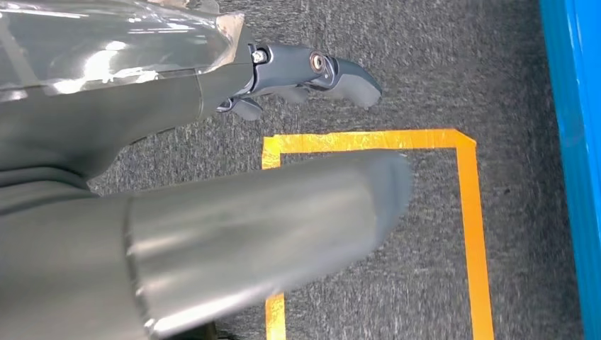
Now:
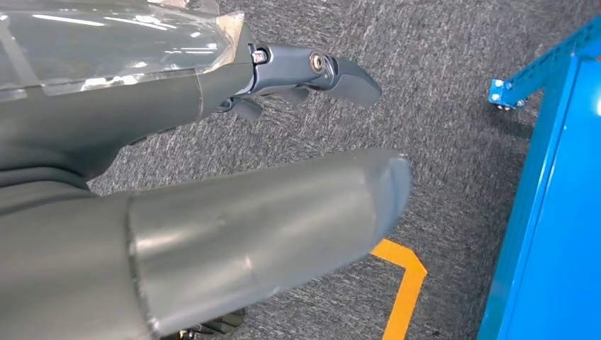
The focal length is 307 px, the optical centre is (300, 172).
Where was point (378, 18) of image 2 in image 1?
out of view
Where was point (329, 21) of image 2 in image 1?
out of view
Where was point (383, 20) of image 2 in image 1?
out of view
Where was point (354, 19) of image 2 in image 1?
out of view
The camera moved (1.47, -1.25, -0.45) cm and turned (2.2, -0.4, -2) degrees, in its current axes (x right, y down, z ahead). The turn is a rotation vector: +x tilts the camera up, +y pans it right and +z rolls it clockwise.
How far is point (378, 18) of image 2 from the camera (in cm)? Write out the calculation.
Same point in image 1: out of view, so can't triangulate
Depth ≈ 54.2 cm
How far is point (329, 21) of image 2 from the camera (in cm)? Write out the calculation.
Same point in image 1: out of view, so can't triangulate
Depth ≈ 53.7 cm
